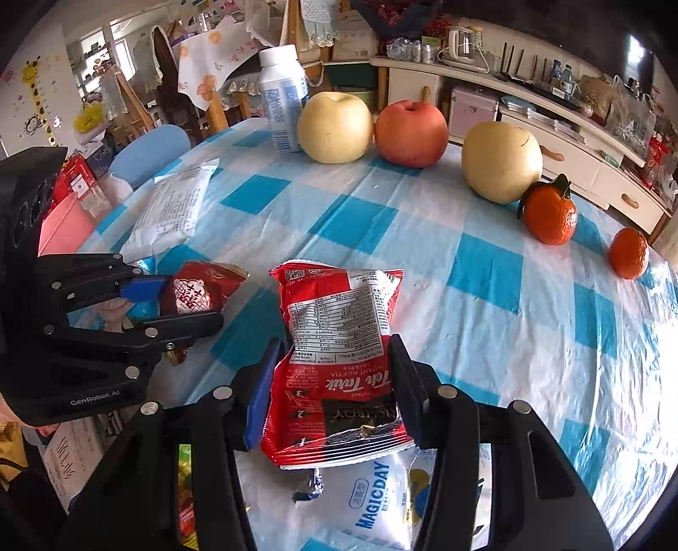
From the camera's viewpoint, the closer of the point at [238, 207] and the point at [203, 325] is the point at [203, 325].
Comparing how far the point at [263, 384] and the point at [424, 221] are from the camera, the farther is the point at [424, 221].
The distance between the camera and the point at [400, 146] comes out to 8.6 in.
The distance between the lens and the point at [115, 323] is 5.6 in.
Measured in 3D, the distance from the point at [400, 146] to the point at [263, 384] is 9.0 in.
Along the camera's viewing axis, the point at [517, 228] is 7.2 in out.
